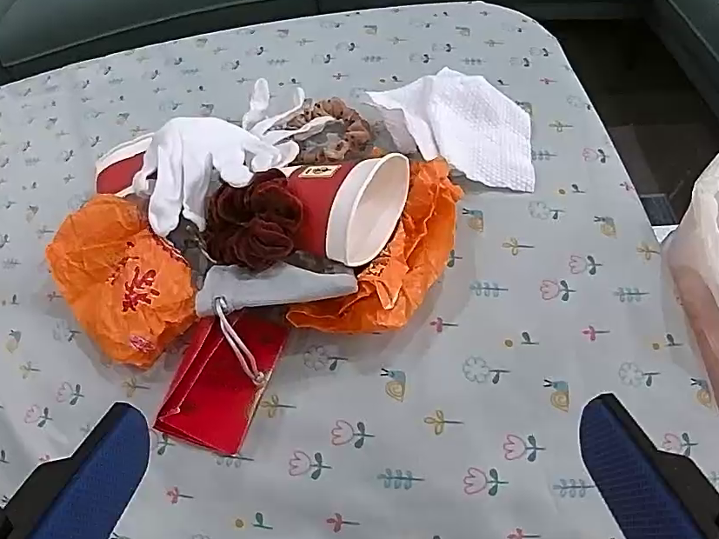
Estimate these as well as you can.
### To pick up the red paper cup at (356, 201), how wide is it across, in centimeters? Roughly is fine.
7 cm

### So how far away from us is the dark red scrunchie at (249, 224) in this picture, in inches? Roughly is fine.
13 in

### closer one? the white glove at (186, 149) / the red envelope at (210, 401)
The red envelope

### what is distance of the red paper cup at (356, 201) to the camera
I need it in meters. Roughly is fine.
0.32 m

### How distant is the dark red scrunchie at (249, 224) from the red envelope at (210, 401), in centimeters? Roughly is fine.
11 cm

